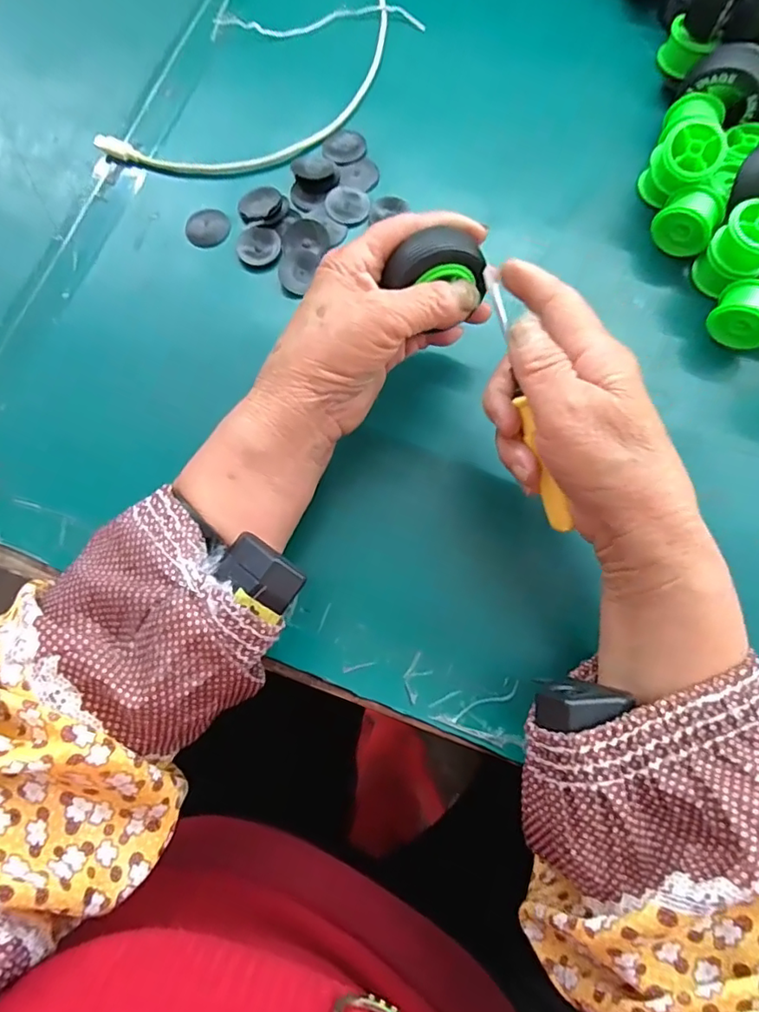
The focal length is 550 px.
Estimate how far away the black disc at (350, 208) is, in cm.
34.9
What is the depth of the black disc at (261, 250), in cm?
34.3
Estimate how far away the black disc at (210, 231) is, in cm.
35.4
